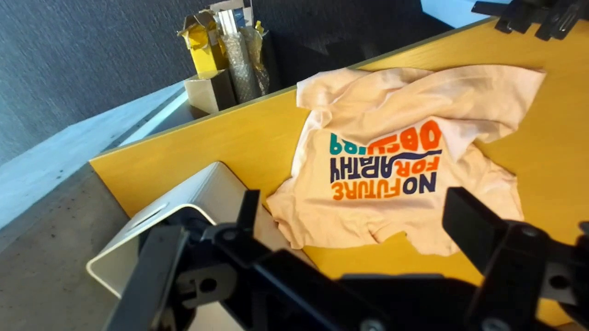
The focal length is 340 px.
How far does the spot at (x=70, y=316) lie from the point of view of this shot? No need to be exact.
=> 0.60 m
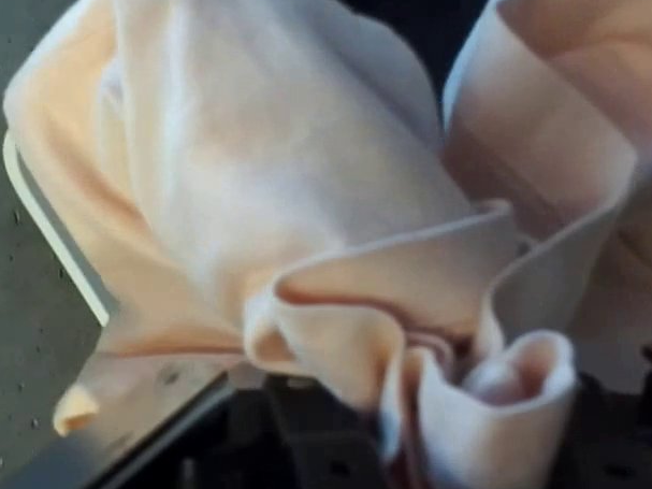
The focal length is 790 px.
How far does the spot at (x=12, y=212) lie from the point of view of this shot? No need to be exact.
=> 0.33 m
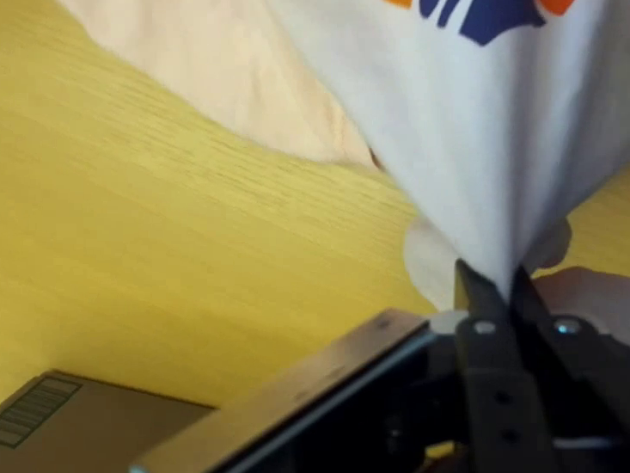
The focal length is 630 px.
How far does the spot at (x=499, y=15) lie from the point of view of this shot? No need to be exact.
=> 0.14 m
